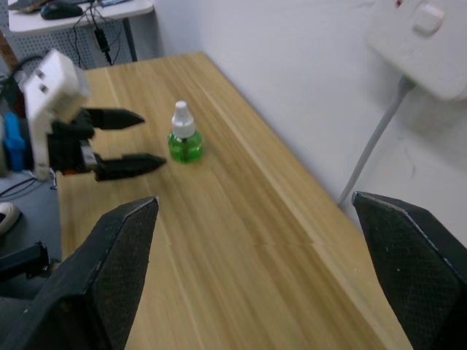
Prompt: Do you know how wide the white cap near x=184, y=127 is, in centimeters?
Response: 2.4cm, roughly.

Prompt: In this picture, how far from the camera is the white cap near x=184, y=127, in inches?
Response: I'd say 13.4in.

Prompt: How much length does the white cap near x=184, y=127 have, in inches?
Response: around 1.7in

